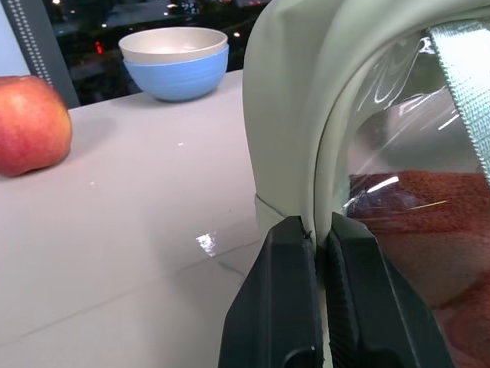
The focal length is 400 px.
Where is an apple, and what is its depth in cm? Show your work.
Location: (14, 123)
Endpoints: (2, 76), (28, 172)
Span in pixels = sqrt((28 - 2)^2 + (172 - 76)^2) = 99 px
Real span ≈ 8.8 cm
Distance = focal length * real span / span in pixels = 400 * 8.8 / 99 = 35.6 cm
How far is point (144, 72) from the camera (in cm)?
46.7
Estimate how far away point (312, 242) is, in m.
0.085
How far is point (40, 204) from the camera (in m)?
0.317
